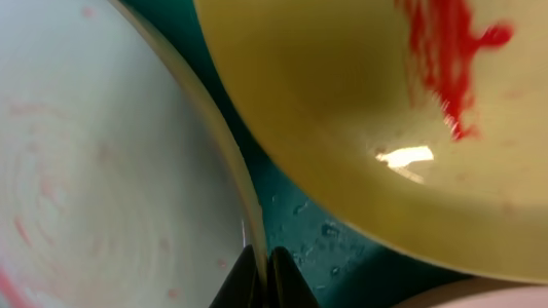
Euclidean the glossy round plate at (93, 164)–the spot at pixel (381, 236) (cm)	10.8
the spot at pixel (177, 302) z distance from camera (cm)	13.3
estimated depth of the glossy round plate at (93, 164) (cm)	12.6
the spot at pixel (337, 268) or the spot at pixel (469, 123) in front	spot at pixel (469, 123)
range to the spot at pixel (338, 157) (cm)	11.1
viewer distance to the spot at pixel (400, 188) (cm)	11.2
the spot at pixel (400, 188) to the spot at pixel (338, 157) straight line (cm)	2.3
